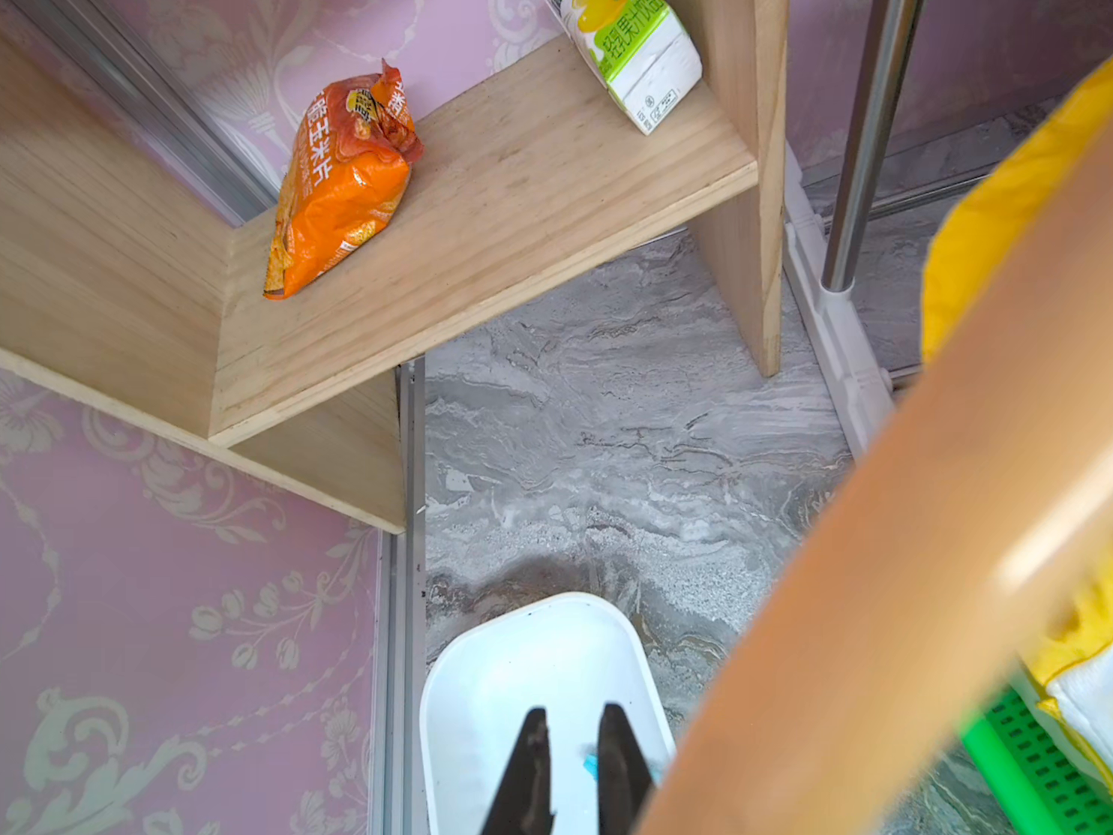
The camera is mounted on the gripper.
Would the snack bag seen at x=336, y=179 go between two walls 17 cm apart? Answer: Yes
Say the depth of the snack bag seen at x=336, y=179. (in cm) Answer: Depth: 30.3 cm.
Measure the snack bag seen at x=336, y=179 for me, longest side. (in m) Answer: It measures roughly 0.165 m.
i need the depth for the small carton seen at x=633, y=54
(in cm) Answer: About 26.1 cm from the camera.
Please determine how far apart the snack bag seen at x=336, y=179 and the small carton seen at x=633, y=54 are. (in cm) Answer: About 18.3 cm.
